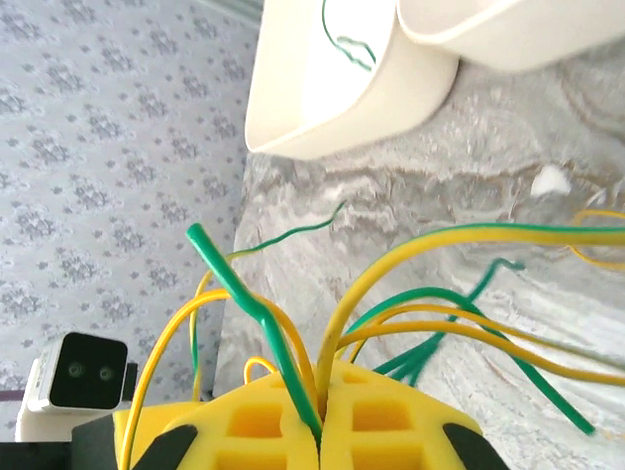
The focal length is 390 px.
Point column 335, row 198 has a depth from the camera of 15.9 inches.
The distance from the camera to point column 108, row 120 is 24.8 inches.
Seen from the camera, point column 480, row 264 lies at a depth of 9.6 inches.
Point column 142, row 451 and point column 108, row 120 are 24.0 inches apart.
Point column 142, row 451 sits 6.1 inches from the camera.
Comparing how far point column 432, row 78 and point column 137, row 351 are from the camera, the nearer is point column 432, row 78.
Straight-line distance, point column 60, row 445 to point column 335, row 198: 11.7 inches.
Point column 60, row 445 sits 7.5 inches from the camera.
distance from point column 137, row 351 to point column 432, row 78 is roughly 24.1 inches
